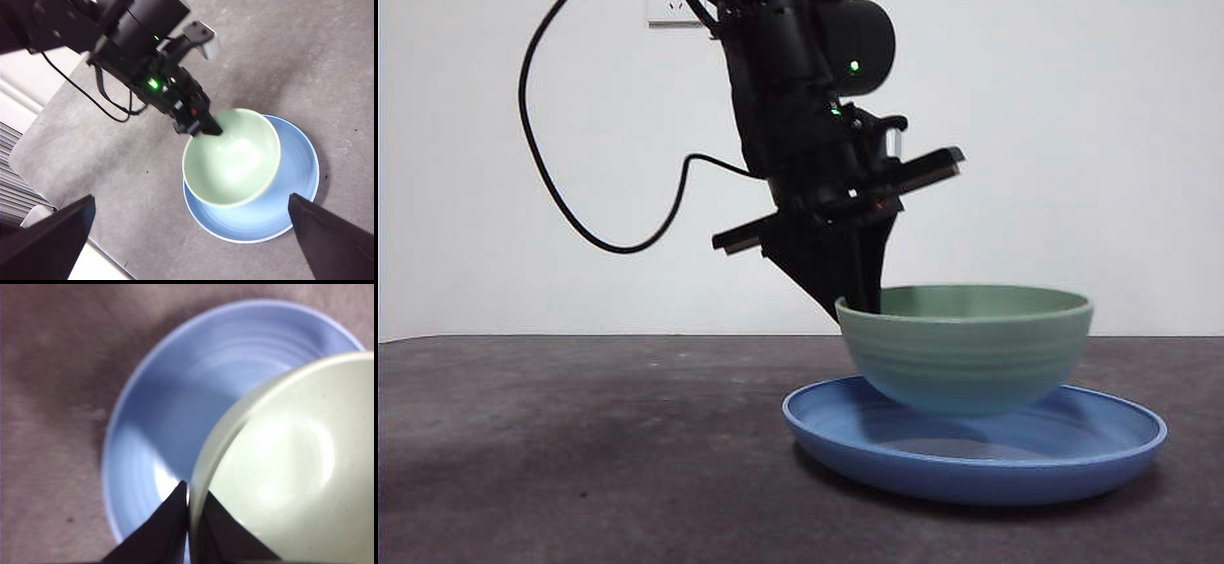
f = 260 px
Is the plate @ (298,175) less than 0.1 metres away from the gripper tips or not? (yes/no) -> No
What is the fingertip distance to the bowl @ (231,157)? In m, please. Digits only. -> 0.28
